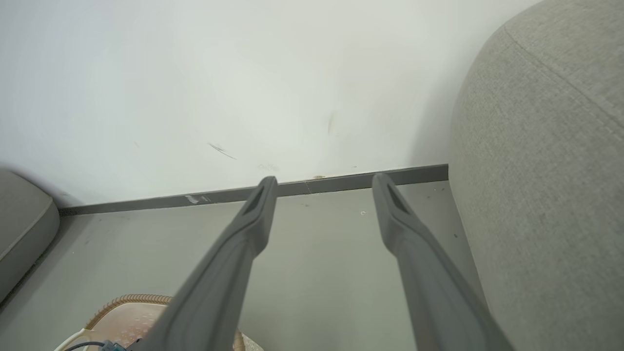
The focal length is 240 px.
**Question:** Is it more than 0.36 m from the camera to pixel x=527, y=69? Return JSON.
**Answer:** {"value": false}

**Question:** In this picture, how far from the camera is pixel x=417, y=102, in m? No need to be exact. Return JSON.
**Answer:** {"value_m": 0.37}

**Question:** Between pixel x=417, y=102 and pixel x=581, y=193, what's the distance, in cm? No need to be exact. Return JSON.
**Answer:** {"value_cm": 28}

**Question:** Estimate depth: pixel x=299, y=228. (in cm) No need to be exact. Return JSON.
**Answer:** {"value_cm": 52}

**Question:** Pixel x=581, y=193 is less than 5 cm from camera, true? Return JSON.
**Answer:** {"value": false}

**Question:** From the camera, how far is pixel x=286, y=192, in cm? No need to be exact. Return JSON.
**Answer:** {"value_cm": 59}

